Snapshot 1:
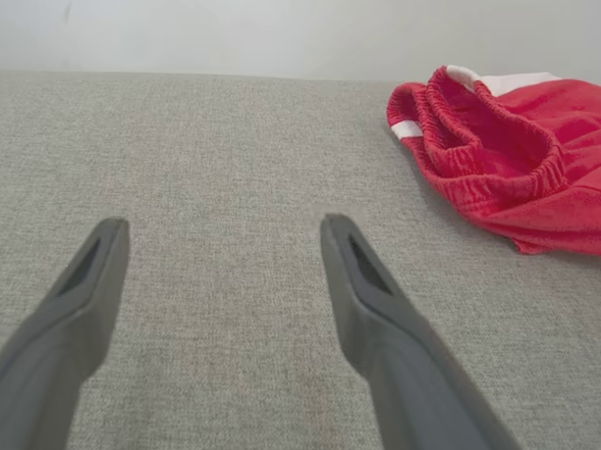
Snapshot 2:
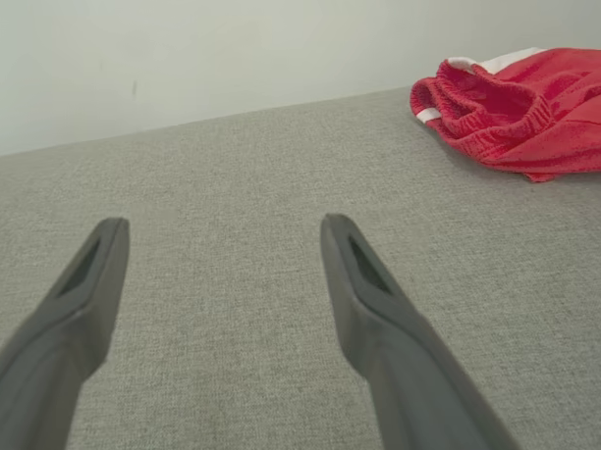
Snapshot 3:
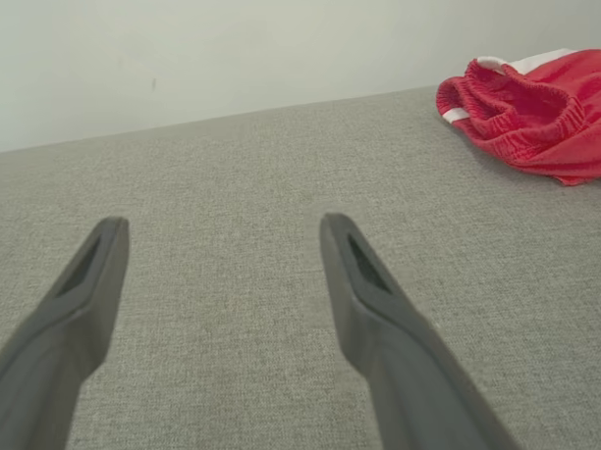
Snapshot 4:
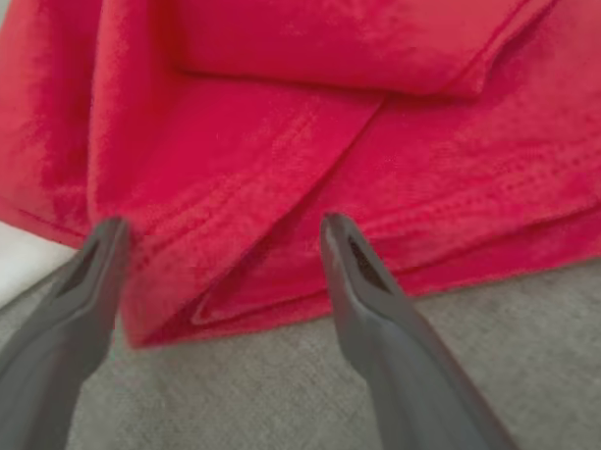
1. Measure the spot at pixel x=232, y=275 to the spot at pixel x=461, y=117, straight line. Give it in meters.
0.072
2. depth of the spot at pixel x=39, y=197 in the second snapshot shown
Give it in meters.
0.340
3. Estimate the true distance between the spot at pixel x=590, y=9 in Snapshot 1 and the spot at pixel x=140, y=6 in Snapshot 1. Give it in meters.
0.468
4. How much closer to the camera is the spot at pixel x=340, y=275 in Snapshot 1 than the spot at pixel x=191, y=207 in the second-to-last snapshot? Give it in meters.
0.209
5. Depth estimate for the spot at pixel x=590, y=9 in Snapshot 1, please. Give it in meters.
0.527
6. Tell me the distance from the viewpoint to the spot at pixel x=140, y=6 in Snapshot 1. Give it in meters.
0.468
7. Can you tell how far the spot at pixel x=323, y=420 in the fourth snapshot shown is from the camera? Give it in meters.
0.105
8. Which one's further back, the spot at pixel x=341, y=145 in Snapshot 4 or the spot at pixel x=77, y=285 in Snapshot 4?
spot at pixel x=341, y=145 in Snapshot 4
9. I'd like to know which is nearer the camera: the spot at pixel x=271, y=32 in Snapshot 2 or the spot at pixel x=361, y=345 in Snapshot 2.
spot at pixel x=361, y=345 in Snapshot 2
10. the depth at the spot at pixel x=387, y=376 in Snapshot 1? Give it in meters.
0.079
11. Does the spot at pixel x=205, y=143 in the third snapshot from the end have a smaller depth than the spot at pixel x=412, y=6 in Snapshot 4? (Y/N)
N
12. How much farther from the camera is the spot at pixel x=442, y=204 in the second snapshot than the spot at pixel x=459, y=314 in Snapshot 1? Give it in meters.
0.089
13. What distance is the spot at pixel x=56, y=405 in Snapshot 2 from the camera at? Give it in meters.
0.069
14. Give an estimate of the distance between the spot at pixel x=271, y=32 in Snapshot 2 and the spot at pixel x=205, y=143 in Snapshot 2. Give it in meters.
0.243
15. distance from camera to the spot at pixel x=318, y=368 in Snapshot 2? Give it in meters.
0.207
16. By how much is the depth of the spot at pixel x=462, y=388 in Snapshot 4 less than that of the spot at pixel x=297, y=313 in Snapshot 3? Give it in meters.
0.158
